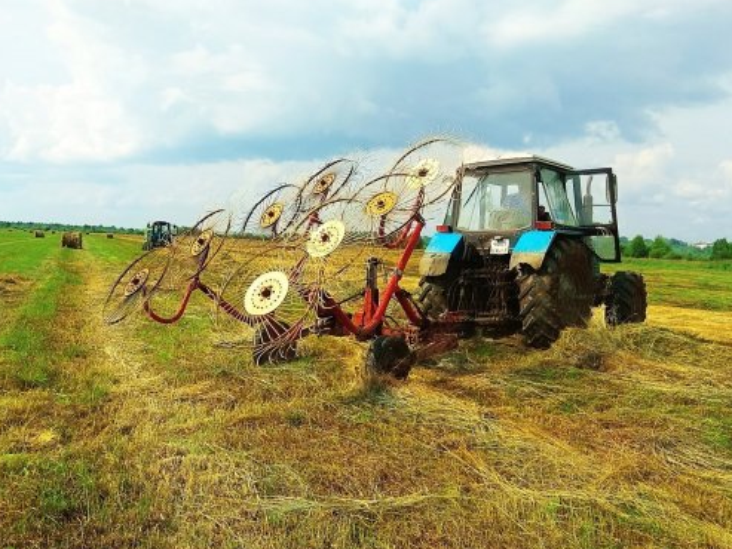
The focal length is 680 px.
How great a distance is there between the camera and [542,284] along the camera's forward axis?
7.06m

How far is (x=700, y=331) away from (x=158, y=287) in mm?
8037

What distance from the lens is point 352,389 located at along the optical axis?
18.5ft

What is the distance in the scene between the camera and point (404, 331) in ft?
22.7

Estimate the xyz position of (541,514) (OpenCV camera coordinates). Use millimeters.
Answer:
(866, 1186, 3369)

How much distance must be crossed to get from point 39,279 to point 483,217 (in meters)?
12.4

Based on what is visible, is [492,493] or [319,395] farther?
[319,395]

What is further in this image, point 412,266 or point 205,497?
point 412,266

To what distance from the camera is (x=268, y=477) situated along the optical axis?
3.77 metres

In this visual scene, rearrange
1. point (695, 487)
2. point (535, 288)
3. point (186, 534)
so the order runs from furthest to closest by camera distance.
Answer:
point (535, 288)
point (695, 487)
point (186, 534)

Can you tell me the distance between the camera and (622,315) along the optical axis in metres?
9.15

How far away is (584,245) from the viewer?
26.7 feet

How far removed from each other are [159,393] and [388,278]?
2.52 m

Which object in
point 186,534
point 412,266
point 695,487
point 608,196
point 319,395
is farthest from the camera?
point 412,266

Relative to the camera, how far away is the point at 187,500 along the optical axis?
11.4 feet

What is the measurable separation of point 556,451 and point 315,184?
4.29 m

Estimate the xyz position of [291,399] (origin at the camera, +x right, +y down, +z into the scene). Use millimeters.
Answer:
(-595, 1005, 5408)

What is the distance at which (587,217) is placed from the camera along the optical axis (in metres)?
8.66

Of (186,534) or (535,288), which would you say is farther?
(535,288)

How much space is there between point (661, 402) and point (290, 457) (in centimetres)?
327

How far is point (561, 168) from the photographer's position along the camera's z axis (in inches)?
324

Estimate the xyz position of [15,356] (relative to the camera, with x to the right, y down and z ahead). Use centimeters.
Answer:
(-349, 82, 666)

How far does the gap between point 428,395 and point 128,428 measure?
233 cm
